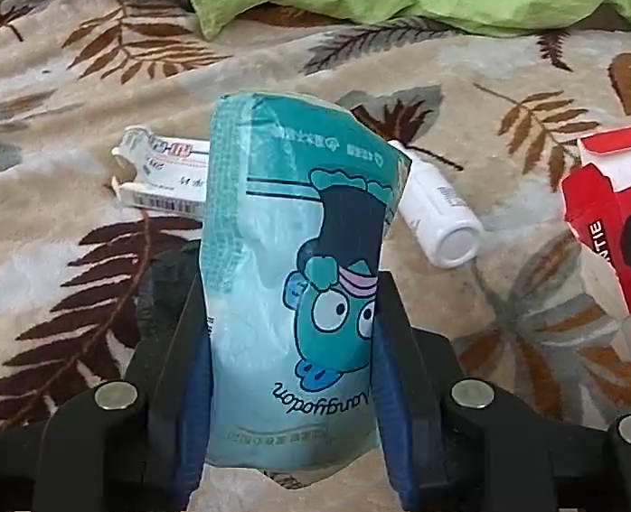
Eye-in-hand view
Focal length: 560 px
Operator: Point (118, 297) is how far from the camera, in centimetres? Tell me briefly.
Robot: Point (118, 297) appears at a camera distance of 24.0cm.
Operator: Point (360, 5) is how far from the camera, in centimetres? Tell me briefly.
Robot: Point (360, 5) appears at a camera distance of 47.7cm.
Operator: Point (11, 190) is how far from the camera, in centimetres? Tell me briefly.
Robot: Point (11, 190) appears at a camera distance of 26.7cm.
